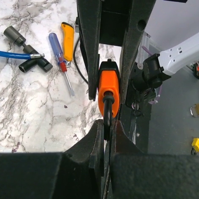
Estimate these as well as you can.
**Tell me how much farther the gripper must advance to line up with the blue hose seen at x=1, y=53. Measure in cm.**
24.0 cm

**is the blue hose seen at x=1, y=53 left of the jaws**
yes

